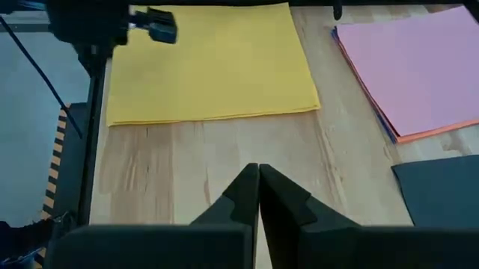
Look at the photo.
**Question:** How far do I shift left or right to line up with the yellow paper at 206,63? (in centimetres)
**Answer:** 6.5 centimeters left

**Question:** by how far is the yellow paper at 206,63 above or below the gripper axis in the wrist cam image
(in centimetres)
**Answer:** 2.6 centimeters up

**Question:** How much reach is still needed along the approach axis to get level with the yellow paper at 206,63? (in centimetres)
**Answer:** about 31.1 centimeters

